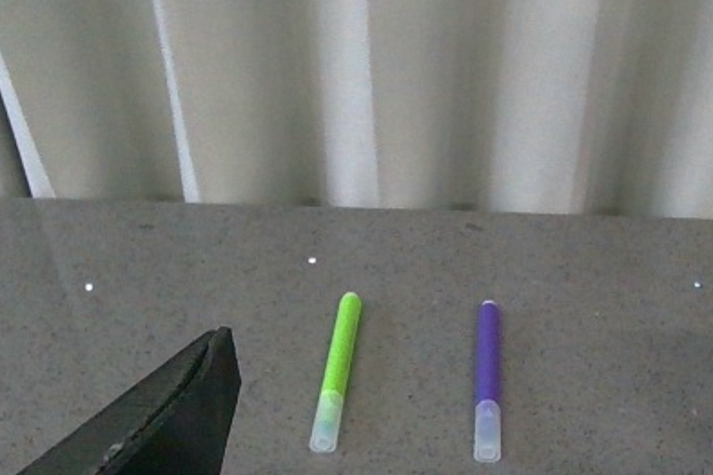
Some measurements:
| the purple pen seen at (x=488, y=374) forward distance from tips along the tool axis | 0.28m |
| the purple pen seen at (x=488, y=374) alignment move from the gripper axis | right by 0.01m; down by 0.26m |
